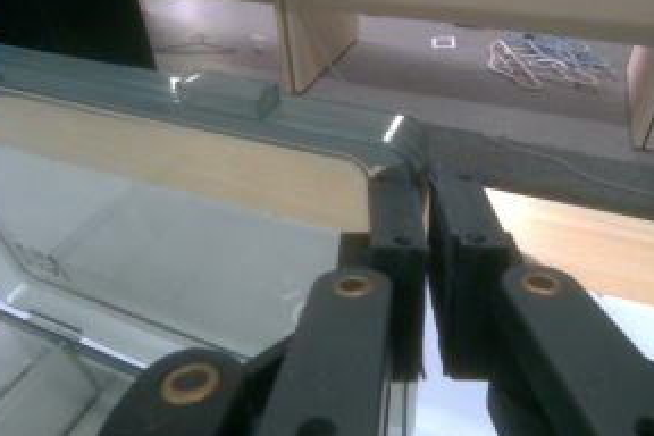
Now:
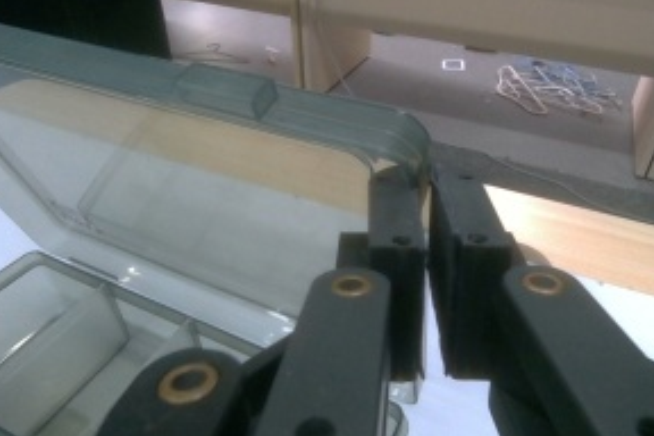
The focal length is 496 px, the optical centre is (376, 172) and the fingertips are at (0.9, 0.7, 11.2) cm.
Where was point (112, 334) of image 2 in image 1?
[81, 389]
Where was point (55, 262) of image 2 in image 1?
[12, 318]
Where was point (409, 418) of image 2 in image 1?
out of view
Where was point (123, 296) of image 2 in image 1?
[86, 353]
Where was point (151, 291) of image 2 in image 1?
[117, 345]
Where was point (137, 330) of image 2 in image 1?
[106, 383]
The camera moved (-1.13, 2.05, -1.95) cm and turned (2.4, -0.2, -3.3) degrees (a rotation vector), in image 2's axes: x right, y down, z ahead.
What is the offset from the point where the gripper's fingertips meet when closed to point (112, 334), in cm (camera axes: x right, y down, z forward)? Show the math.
Match in image 1: (81, 389)
Lens distortion: small
With the camera's turn undone = (81, 389) rotated by (-2.4, 0.2, 3.3) degrees = (65, 396)
Parallax in y = 396 - 334 = 62 px
Pixels from centre = 396 - 172 = 224 px
Depth = (focal length · move down - pixels from centre · move ahead) / parallax = (496 · 2.05 - 224 · (-1.95)) / 62 = (1016.8 - (-436.8)) / 62 = 1453.6 / 62 = 23.4 cm
Right of the camera ≈ -12.5 cm
Down from the camera ≈ 7.8 cm
From the fingertips = (right, down, depth) - fingertips = (-12.5, 7.8, 23.4) - (0.9, 0.7, 11.2) = (-13.4, 7.1, 12.2) cm
Between the fingers? no
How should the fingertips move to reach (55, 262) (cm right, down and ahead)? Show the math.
Match in image 1: (12, 318)
Lens distortion: small
With the camera's turn undone = (12, 318) rotated by (-2.4, 0.2, 3.3) degrees = (2, 319)
Parallax in y = 319 - 262 = 57 px
Pixels from centre = 319 - 172 = 147 px
Depth = (focal length · move down - pixels from centre · move ahead) / parallax = (496 · 2.05 - 147 · (-1.95)) / 57 = (1016.8 - (-286.65)) / 57 = 1303.45 / 57 = 22.9 cm
Right of the camera = (x - centre x) · depth / focal length = (55 - 376) · 22.9 / 496 = -14.8 cm
Down from the camera = (y - centre y) · depth / focal length = (262 - 172) · 22.9 / 496 = 4.2 cm
From the fingertips = (right, down, depth) - fingertips = (-14.8, 4.2, 22.9) - (0.9, 0.7, 11.2) = (-15.7, 3.5, 11.7) cm
Between the fingers? no
